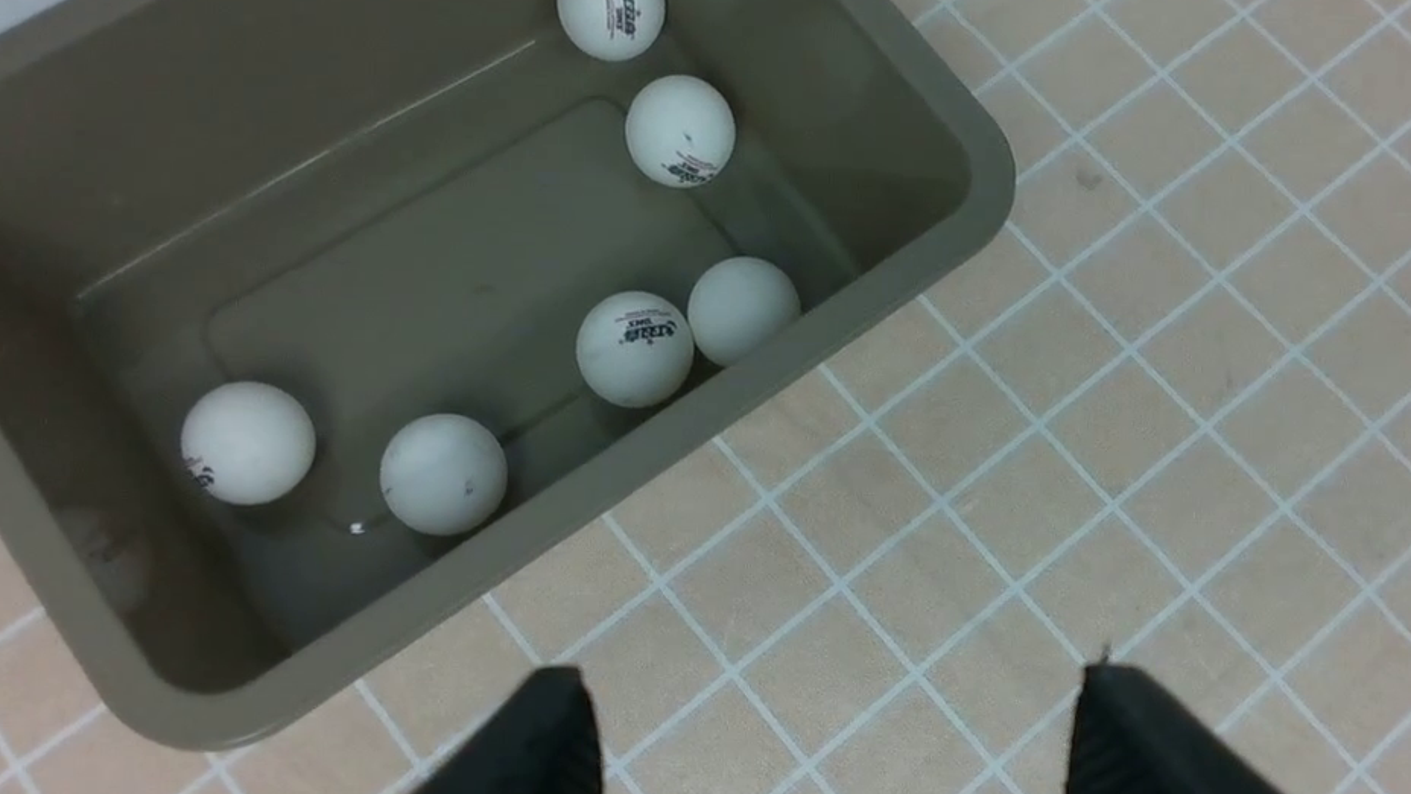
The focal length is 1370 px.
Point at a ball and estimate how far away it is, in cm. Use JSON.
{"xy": [677, 116], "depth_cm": 48.6}
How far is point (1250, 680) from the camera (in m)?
0.469
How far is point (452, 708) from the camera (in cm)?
44.6
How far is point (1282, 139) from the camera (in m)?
0.547
